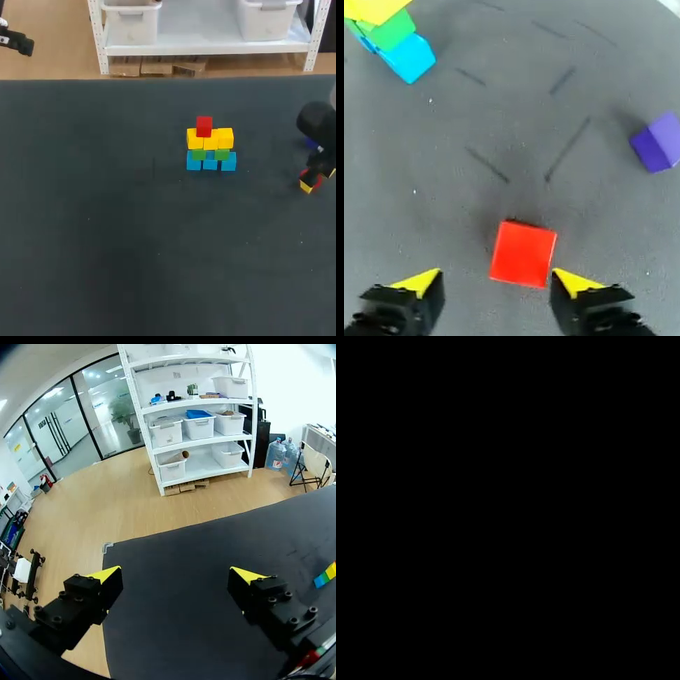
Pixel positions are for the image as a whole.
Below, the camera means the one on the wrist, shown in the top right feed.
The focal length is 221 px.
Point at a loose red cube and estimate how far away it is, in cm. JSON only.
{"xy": [524, 253], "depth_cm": 10.4}
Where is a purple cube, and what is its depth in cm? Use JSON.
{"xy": [661, 140], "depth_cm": 10.7}
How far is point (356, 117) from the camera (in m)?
0.15
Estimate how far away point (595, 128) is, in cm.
14.0
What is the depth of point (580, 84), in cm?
14.4
